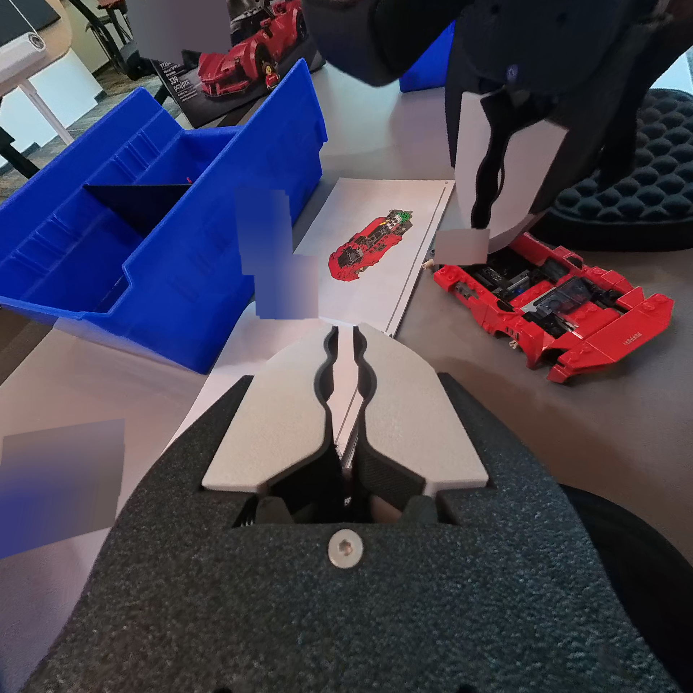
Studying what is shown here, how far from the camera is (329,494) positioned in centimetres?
16.9

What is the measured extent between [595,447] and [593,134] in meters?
0.14

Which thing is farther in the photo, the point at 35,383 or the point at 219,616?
the point at 35,383

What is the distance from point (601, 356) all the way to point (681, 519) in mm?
78

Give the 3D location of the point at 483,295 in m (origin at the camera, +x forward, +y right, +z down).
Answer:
(0.183, 0.086, -0.032)

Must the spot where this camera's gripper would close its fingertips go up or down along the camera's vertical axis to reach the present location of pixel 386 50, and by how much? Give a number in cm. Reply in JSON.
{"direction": "up", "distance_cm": 7.3}

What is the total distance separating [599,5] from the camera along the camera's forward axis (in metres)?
0.09

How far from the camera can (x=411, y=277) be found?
0.24 m

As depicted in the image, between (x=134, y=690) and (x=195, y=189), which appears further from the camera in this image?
(x=195, y=189)

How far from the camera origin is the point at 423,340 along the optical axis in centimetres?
20.7

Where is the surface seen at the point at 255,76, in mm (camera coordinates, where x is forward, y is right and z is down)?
(494, -154, -459)

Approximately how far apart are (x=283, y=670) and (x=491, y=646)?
2.8 centimetres

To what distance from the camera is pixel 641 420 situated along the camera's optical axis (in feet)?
0.50

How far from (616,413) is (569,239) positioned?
12.6 cm

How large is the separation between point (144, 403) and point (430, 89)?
1.639 ft

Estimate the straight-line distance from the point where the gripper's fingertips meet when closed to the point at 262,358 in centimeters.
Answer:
10.4

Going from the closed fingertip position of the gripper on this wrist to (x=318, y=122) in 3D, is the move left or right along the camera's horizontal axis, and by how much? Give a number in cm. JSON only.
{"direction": "left", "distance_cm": 2.8}

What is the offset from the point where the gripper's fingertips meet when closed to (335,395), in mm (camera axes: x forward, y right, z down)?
(54, -7, 42)

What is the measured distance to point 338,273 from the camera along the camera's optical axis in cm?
25.9

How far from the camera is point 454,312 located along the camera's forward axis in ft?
0.70

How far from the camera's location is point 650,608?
10.9 centimetres

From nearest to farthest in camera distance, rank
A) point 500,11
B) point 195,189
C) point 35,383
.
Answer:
point 500,11 → point 195,189 → point 35,383

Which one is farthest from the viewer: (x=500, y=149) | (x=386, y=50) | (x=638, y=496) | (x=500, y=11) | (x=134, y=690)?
(x=500, y=149)

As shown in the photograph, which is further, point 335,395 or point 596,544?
point 335,395

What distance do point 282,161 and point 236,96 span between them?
0.39 meters

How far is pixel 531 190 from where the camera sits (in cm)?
14.8

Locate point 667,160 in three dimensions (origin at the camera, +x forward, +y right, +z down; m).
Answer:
(0.206, 0.228, -0.131)
